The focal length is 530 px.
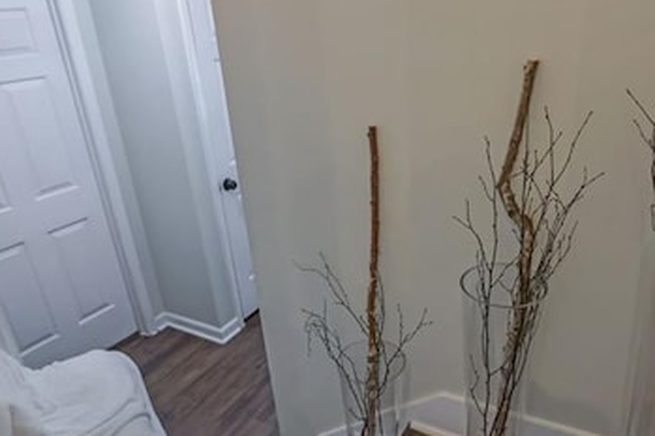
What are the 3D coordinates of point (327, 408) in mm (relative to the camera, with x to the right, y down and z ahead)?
(8, 749, 2058)

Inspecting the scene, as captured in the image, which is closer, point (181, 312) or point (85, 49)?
point (85, 49)

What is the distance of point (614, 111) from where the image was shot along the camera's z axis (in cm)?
110

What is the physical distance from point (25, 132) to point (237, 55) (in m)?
1.72

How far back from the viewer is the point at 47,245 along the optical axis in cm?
298

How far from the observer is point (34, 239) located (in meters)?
2.92

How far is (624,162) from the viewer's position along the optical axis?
1.12m

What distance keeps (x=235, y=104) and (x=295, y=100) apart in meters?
0.22

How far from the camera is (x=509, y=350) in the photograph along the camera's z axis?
135 cm

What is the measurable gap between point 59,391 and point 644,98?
2.26 metres

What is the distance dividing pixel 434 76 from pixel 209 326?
2.53 meters

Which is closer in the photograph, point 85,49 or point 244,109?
point 244,109

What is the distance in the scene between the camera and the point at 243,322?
11.5 ft

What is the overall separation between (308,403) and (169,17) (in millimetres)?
1943

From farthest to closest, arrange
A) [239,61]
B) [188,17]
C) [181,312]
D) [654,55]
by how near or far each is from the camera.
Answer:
[181,312]
[188,17]
[239,61]
[654,55]

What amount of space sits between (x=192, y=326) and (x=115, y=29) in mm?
1767

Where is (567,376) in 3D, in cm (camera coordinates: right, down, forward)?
(68, 45, 141)

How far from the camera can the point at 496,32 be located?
1.17 m

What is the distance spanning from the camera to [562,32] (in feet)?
3.62

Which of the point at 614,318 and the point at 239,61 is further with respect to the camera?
the point at 239,61

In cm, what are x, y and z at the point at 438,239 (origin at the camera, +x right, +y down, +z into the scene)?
(32, 6, 146)

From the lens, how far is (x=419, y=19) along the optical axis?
1260 mm

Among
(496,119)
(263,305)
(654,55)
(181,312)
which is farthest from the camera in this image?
(181,312)
